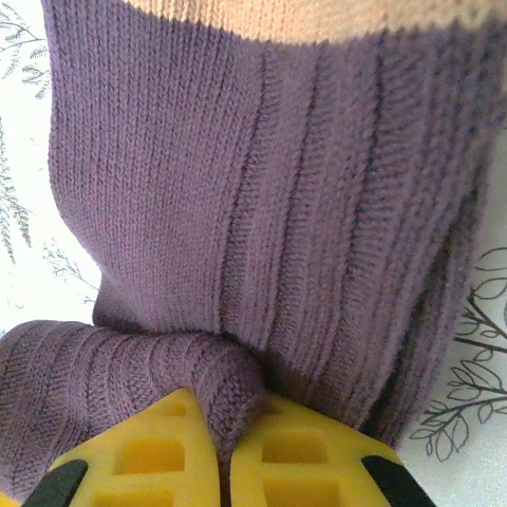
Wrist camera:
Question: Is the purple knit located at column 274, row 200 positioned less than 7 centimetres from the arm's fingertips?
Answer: yes

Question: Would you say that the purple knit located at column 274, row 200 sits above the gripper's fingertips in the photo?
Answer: yes

